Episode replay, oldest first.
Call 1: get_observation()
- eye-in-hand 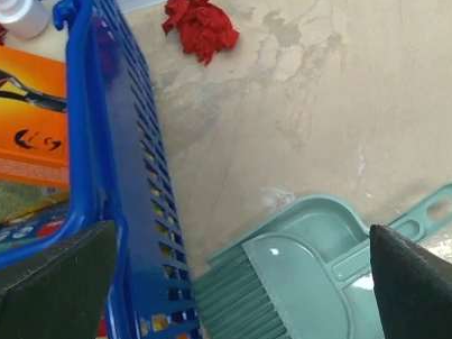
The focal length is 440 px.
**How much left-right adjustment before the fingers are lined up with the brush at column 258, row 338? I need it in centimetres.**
right: 0.3 centimeters

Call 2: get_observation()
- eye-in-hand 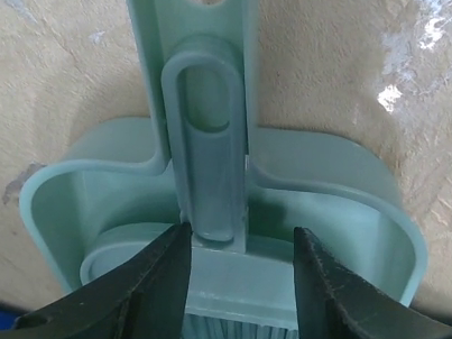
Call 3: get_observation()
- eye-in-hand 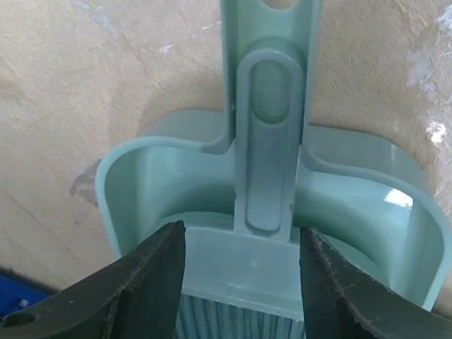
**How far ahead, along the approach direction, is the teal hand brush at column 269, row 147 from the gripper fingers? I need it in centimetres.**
2.1 centimeters

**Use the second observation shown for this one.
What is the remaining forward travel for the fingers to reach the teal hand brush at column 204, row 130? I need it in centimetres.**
0.5 centimeters

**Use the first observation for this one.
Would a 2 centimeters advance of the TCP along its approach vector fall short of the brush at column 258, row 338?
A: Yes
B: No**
A

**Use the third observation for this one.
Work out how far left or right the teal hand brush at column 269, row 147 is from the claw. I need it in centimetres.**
right: 1.0 centimeters

